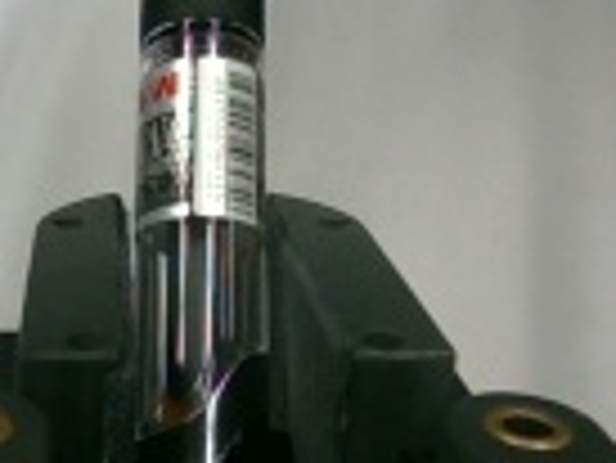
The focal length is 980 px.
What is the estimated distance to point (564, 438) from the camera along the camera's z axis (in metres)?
0.08

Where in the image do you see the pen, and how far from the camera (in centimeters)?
(200, 74), 11.6 centimeters

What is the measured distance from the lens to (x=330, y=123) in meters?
0.27

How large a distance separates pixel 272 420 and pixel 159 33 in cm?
5.3

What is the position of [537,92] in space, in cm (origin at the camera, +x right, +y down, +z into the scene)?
(5.9, -3.6, 28.1)

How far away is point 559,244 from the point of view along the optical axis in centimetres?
25.4

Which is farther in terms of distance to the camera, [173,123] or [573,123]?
[573,123]

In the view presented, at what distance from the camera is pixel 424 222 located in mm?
256

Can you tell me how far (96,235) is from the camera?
0.10 metres

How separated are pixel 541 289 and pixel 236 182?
0.15m

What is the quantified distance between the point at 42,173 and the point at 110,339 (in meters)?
0.19

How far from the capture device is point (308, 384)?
3.53 inches

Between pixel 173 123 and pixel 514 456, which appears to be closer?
pixel 514 456

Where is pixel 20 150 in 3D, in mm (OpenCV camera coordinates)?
(-79, -23, 263)

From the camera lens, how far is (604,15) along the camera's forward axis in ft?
0.98

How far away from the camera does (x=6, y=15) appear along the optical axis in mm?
292
